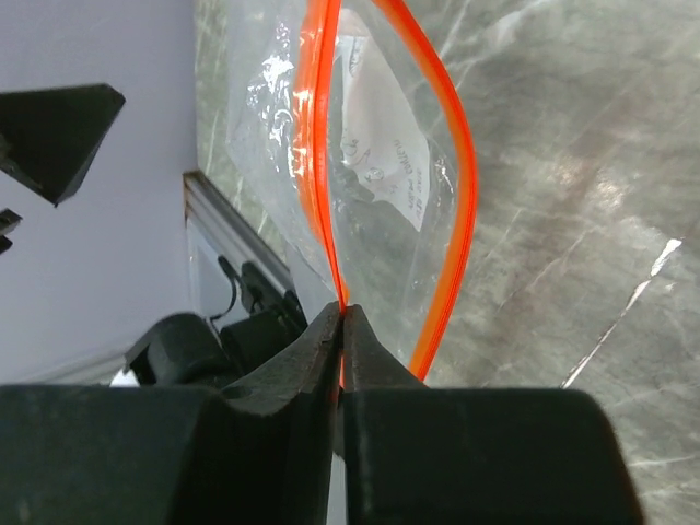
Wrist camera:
**Question:** Could you estimate how far the spot at column 620, row 403 is from the camera?
[A] 127 millimetres
[B] 207 millimetres
[C] 78 millimetres
[D] 48 millimetres
**Answer:** [B] 207 millimetres

**Question:** I want to know how far the spot at column 610, row 263 is from the spot at column 662, row 461.
[A] 179 millimetres
[B] 52 millimetres
[C] 96 millimetres
**Answer:** [C] 96 millimetres

**Question:** Estimate how far from the lens the spot at column 610, row 263 is.
[A] 194 millimetres
[B] 1101 millimetres
[C] 617 millimetres
[D] 346 millimetres
**Answer:** [A] 194 millimetres

